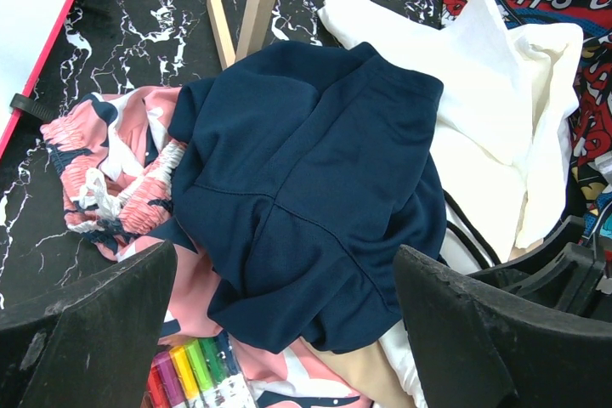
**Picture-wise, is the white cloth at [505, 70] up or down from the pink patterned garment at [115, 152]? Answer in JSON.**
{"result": "up"}

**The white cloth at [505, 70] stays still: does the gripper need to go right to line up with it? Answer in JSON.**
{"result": true}

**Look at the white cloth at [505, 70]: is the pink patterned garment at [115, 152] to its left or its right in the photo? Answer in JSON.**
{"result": "left"}

